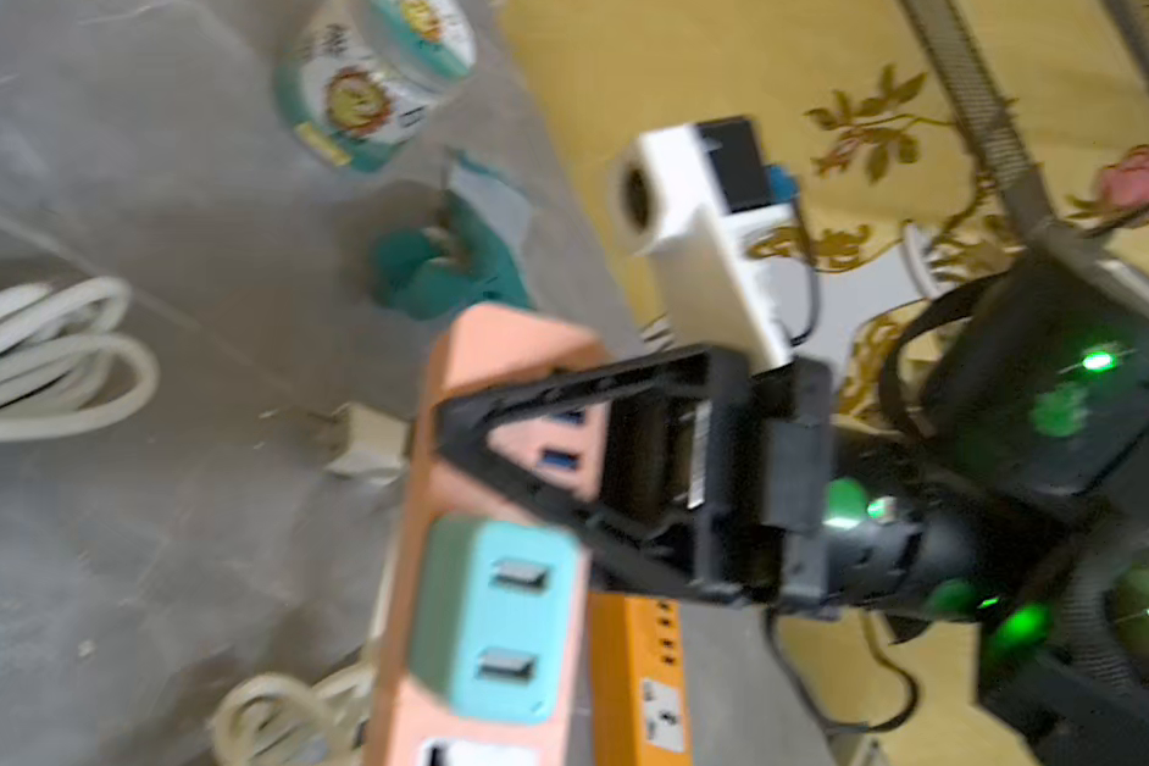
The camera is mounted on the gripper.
The estimated depth of the teal USB plug from the camera is 19 centimetres.
The real width of the teal USB plug is roughly 4 centimetres.
